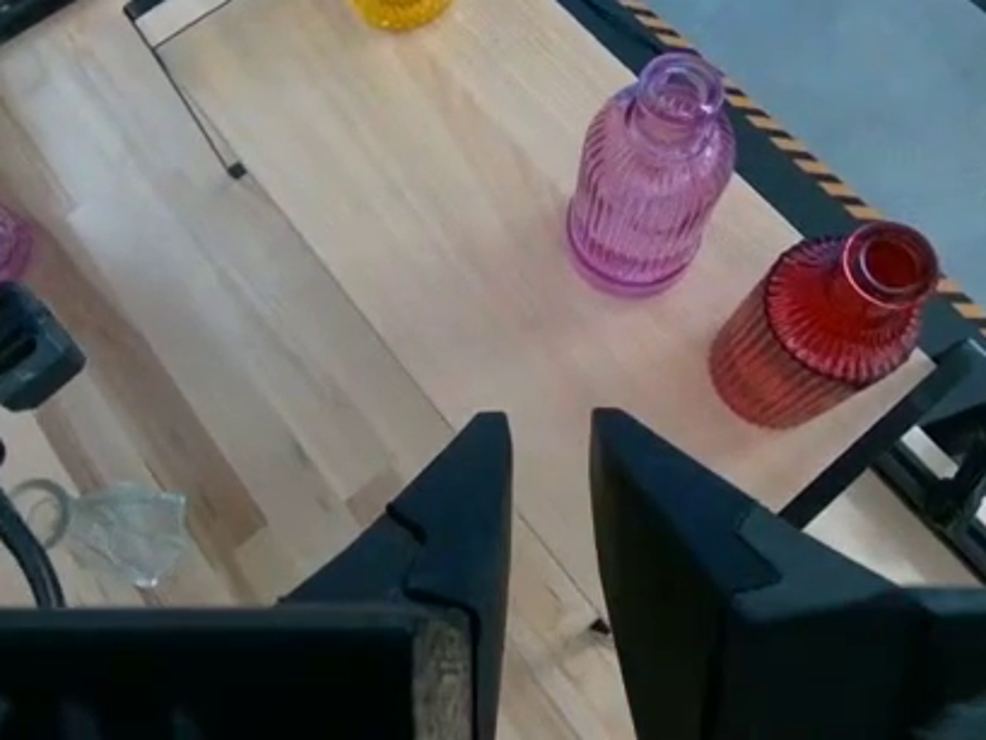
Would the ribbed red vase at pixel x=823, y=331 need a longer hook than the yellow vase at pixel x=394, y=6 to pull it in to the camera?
No.
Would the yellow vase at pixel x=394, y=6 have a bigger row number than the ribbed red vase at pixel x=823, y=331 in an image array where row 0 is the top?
No.
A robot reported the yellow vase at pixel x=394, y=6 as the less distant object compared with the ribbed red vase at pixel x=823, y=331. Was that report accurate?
No.
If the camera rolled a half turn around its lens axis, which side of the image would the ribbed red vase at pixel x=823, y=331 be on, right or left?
Left.
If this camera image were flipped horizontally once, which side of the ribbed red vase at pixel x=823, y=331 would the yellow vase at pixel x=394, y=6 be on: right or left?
Right.
